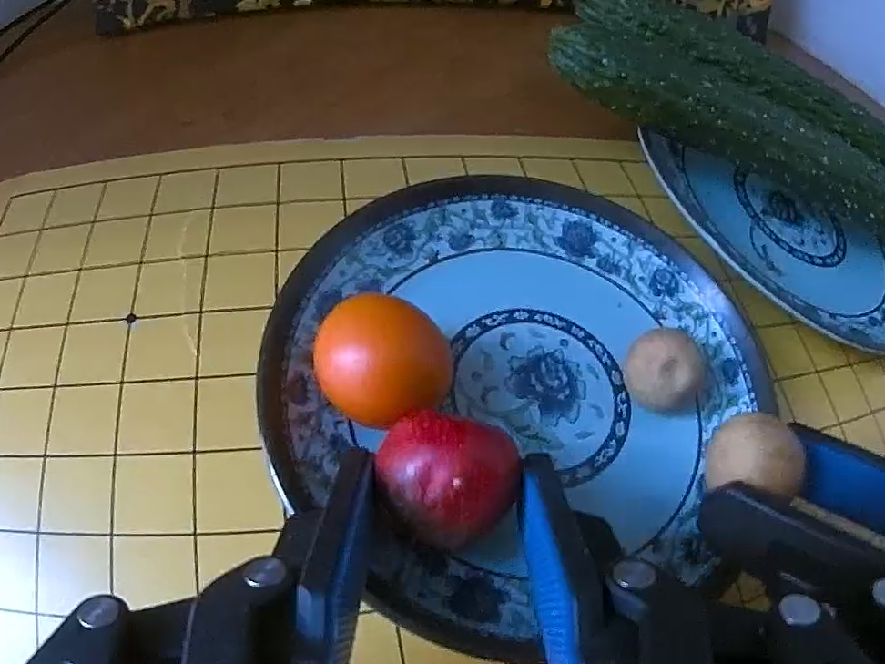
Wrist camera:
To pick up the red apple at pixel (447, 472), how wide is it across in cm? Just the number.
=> 2.9
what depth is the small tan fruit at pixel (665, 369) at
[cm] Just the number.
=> 14.0
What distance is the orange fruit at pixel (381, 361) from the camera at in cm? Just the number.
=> 12.3
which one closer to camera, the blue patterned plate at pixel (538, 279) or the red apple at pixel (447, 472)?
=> red apple
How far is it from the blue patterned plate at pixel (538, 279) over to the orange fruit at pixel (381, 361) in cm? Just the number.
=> 7.3
